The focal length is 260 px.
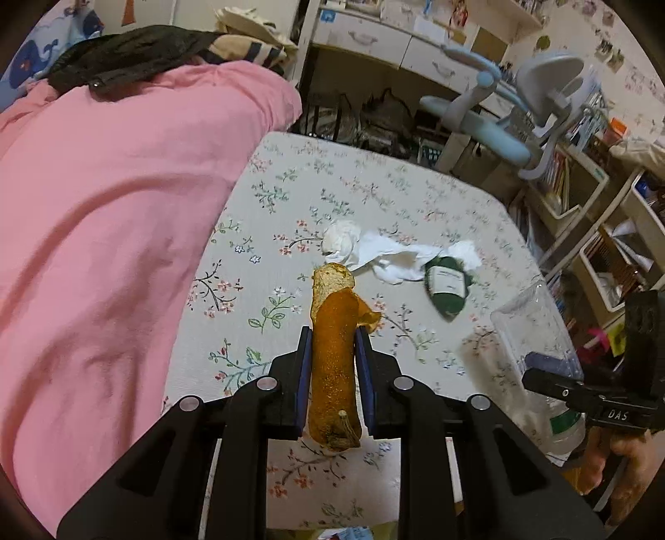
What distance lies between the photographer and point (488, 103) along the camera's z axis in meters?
0.93

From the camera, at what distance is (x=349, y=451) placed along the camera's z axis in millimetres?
141

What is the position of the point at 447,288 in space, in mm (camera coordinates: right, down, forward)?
(114, 18, 233)

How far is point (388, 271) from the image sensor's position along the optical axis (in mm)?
251

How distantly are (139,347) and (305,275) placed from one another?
0.15 m

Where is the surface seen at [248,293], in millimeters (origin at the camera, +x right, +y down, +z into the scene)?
(-66, 18, 198)

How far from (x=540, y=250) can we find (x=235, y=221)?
3.481ft

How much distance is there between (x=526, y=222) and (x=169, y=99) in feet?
4.00

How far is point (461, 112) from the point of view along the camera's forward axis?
54.5cm

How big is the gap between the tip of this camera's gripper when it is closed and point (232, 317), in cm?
8.9

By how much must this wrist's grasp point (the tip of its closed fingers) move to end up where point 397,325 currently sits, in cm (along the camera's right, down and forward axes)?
(5.9, 1.3, 8.7)

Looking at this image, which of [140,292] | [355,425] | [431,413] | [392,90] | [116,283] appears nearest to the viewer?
[431,413]

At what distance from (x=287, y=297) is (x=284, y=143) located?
27.7cm

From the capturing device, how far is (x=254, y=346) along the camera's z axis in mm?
172

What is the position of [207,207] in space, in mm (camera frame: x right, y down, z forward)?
(-126, -65, 236)

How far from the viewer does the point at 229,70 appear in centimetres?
42.7

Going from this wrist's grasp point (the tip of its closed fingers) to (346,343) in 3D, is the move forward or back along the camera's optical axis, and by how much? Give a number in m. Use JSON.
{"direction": "back", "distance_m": 0.021}

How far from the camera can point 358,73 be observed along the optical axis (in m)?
1.26

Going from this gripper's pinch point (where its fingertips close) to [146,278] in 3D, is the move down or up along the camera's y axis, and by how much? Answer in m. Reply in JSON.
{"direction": "up", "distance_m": 0.029}

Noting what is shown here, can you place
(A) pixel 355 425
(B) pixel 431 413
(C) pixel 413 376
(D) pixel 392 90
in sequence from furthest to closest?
(D) pixel 392 90 > (C) pixel 413 376 > (A) pixel 355 425 > (B) pixel 431 413

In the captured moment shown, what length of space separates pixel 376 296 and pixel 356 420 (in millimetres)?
143

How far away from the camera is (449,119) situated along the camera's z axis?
1.904ft

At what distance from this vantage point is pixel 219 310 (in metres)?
0.18

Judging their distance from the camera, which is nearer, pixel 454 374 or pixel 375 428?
pixel 375 428

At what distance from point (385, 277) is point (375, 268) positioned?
14mm

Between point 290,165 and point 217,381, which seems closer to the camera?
point 217,381

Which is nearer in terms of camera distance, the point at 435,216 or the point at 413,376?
the point at 413,376
